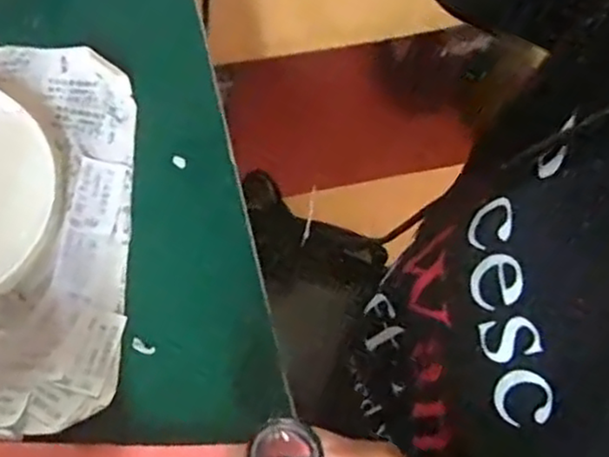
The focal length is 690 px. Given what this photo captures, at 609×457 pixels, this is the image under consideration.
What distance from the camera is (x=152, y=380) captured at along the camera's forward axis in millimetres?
278

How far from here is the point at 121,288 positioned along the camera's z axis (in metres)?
0.29

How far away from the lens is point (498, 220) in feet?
1.00

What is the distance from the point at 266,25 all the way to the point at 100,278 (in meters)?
0.68

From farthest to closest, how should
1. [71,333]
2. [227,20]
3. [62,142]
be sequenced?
[227,20] > [62,142] > [71,333]

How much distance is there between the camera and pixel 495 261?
0.989ft

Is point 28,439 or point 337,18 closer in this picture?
point 28,439

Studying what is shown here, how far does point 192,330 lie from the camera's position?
0.970 ft

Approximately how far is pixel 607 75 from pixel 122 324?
255 millimetres

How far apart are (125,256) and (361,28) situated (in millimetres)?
690

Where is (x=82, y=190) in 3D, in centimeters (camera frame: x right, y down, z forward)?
(-10.4, -1.8, 31.0)

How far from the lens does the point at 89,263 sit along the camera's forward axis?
0.30 m

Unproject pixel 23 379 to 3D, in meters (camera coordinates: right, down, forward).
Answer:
(-0.116, 0.062, 0.267)

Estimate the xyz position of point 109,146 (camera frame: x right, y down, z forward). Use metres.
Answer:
(-0.095, -0.040, 0.325)

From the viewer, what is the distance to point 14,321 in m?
0.28

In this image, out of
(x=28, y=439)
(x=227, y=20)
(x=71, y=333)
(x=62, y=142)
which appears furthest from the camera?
(x=227, y=20)

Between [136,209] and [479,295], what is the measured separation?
0.511 feet

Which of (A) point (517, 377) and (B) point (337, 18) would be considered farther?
(B) point (337, 18)

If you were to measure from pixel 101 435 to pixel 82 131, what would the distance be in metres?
0.15

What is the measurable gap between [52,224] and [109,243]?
2.7cm

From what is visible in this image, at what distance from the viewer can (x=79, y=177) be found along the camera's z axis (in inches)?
12.30

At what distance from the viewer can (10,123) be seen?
0.30 meters
